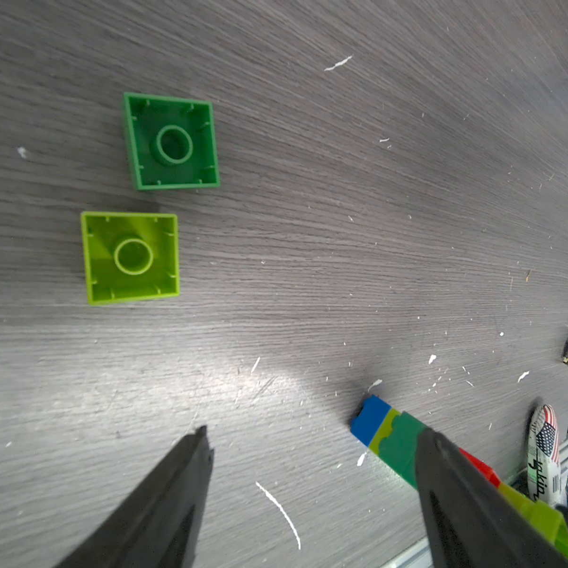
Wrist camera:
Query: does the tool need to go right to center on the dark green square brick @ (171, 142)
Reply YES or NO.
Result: NO
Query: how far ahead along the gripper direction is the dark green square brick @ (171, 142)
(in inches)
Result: 3.0in
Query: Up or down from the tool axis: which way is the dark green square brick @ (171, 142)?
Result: up
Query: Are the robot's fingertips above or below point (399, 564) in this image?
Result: above
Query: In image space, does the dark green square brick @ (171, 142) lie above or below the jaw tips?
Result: above
